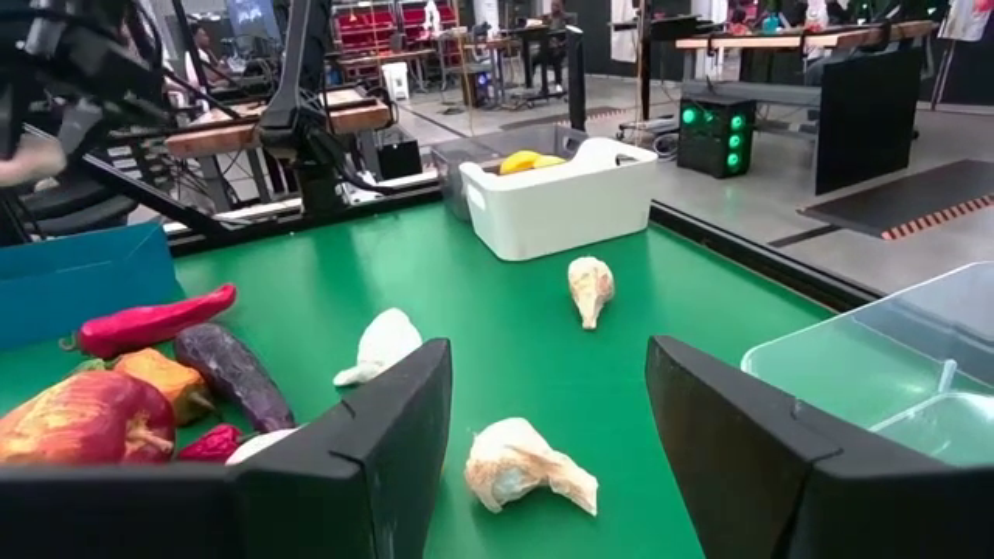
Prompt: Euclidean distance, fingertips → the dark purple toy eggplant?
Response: about 33.3cm

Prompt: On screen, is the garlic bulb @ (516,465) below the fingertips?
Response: yes

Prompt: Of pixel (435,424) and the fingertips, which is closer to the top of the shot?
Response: the fingertips

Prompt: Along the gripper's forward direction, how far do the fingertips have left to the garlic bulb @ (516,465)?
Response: about 10.5cm

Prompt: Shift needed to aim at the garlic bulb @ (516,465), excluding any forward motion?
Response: 0.0cm to the left, 12.0cm down

